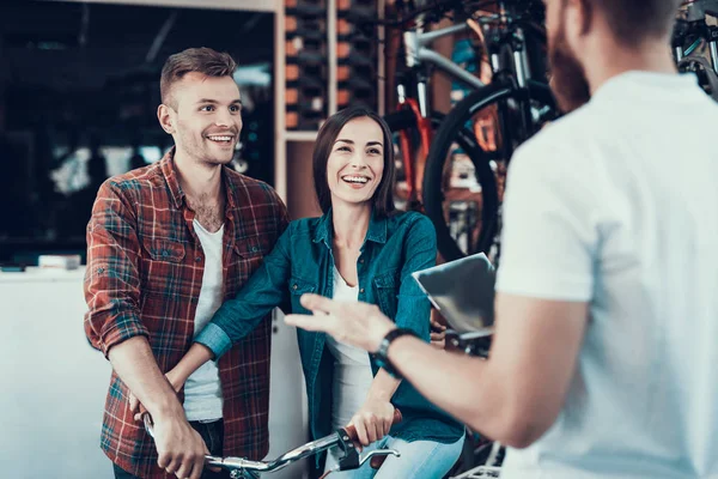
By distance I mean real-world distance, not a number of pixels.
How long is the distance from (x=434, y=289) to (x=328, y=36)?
9.61 feet

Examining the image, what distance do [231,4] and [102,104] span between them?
828 millimetres

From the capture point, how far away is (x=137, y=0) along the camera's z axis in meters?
3.82

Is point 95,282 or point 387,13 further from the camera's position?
point 387,13

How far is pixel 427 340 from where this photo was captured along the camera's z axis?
1695mm

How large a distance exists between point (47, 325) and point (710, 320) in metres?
1.98

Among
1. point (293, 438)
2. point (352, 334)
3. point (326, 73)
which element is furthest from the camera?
point (326, 73)

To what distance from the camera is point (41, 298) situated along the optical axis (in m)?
2.26

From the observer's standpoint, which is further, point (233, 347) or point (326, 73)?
point (326, 73)

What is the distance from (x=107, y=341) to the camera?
4.97 feet

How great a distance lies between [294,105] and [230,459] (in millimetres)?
2616

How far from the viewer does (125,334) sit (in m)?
1.51

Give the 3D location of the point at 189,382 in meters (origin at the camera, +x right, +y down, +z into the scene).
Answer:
(-0.39, 0.33, 1.74)

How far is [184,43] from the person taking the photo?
3883mm

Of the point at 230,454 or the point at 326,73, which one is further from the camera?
the point at 326,73

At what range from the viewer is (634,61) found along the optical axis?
79 cm

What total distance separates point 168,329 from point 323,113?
2207 mm

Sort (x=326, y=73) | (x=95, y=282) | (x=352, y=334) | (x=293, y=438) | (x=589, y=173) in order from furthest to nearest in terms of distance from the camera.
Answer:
(x=326, y=73) → (x=293, y=438) → (x=95, y=282) → (x=352, y=334) → (x=589, y=173)

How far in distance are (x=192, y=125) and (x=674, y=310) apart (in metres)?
1.33

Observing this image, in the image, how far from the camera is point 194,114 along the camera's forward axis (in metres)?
1.81

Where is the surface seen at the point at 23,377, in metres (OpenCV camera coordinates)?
(-0.99, 0.41, 2.23)

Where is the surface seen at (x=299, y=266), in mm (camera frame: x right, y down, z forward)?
(-137, 62, 1752)

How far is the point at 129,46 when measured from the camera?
3838mm
